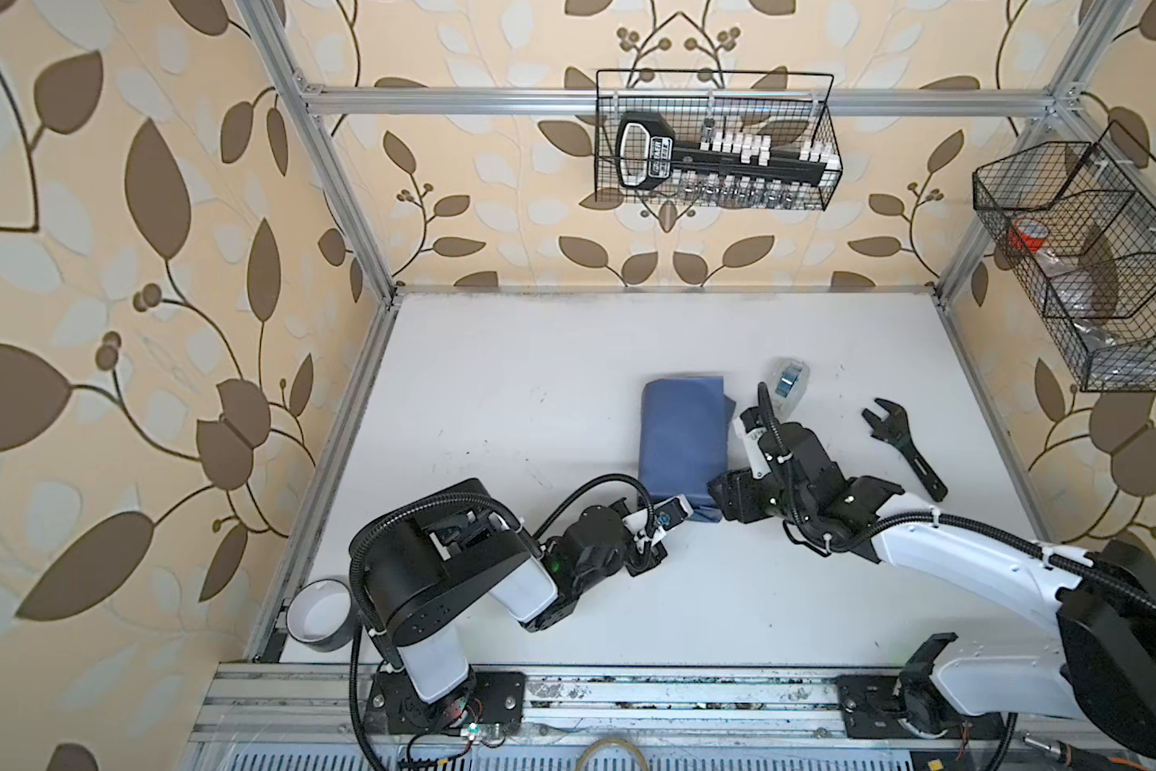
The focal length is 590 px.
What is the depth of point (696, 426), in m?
0.943
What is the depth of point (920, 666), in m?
0.660
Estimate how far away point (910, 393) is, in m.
1.066
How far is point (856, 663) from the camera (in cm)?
79.1
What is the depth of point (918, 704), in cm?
65.3
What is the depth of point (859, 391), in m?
1.068
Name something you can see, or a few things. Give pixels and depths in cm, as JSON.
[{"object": "black adjustable wrench", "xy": [892, 429], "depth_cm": 100.7}]
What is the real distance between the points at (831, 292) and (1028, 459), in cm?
47.2
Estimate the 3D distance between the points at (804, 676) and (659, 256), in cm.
77.1
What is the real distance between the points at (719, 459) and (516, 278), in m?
0.602
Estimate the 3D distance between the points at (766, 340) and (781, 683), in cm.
58.8
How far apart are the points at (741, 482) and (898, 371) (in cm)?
50.4
